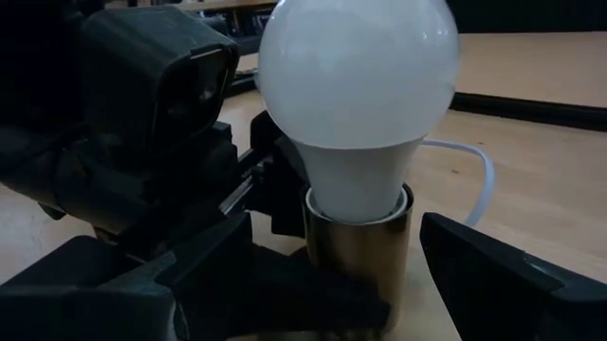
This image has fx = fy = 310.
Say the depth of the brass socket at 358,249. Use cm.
11

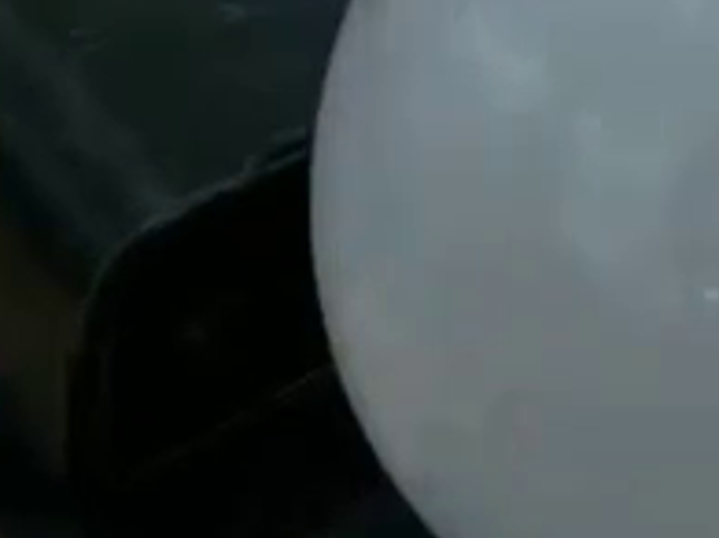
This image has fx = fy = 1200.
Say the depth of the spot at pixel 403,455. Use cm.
7

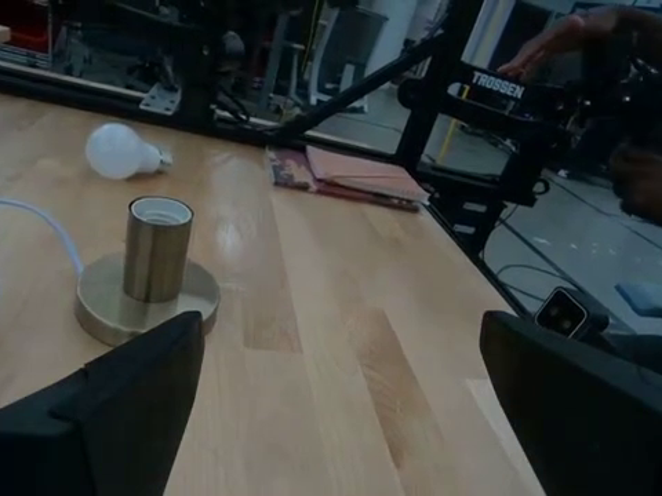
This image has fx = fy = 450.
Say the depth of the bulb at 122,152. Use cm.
46

